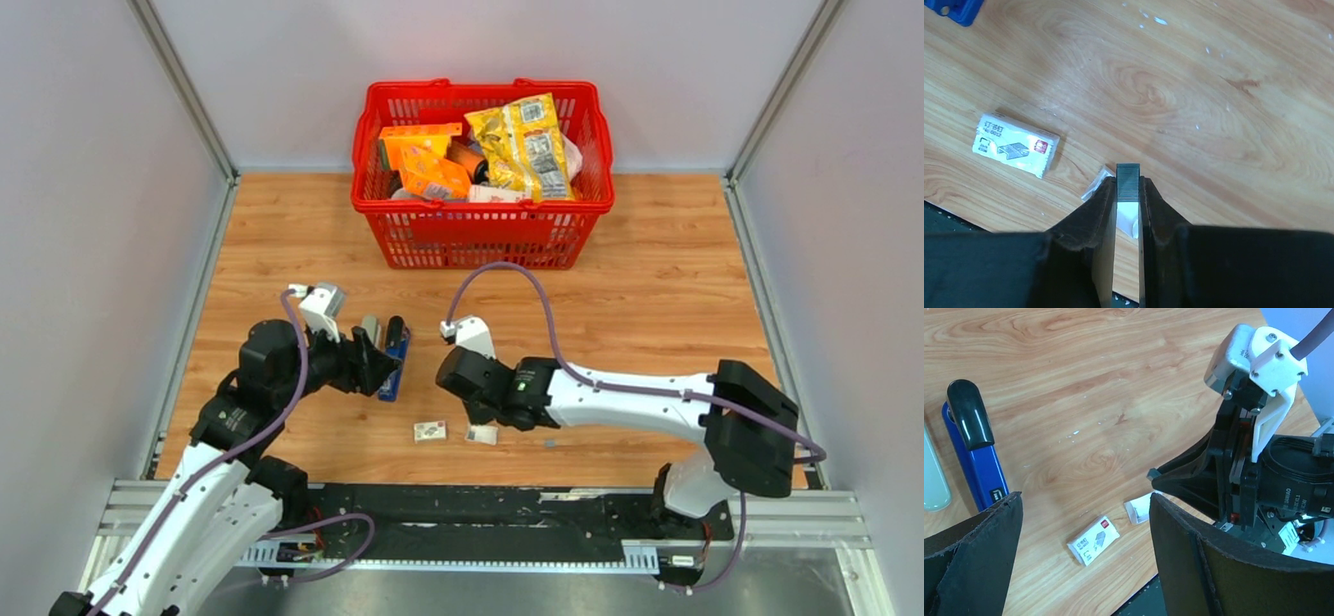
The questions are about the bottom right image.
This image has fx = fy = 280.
> width of the small closed white staple box at (x=1094, y=539), in inches?
Roughly 1.2 inches
> Measure the small closed white staple box at (x=1094, y=539) to the blue stapler at (x=979, y=460), straight line. Answer in inches.
Roughly 5.9 inches
> Estimate depth: the blue stapler at (x=979, y=460). Answer in inches.
Roughly 9.8 inches
> What would a ruler say the small closed white staple box at (x=1094, y=539) is, lengthwise, in inches?
Roughly 2.3 inches
> distance camera the small closed white staple box at (x=1094, y=539)
Answer in inches.
Roughly 12.3 inches
